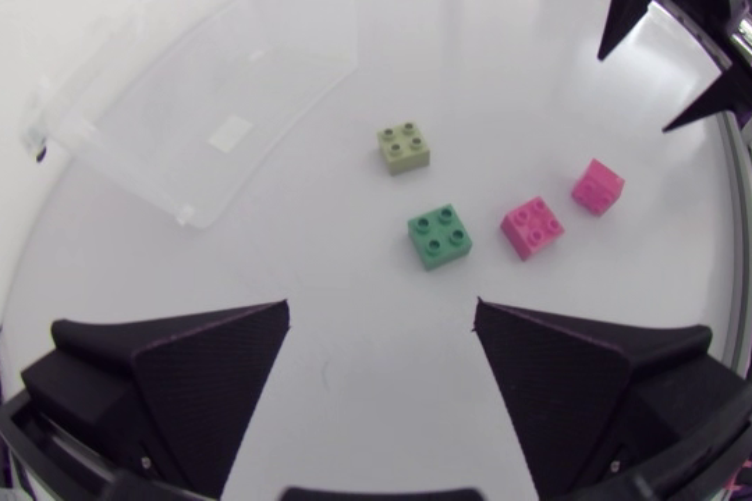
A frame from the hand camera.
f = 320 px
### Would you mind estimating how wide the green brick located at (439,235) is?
around 0.032 metres

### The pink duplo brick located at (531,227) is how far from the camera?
around 0.190 metres

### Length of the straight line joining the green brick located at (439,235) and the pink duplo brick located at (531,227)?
around 0.062 metres

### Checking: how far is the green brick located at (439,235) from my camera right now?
around 0.193 metres

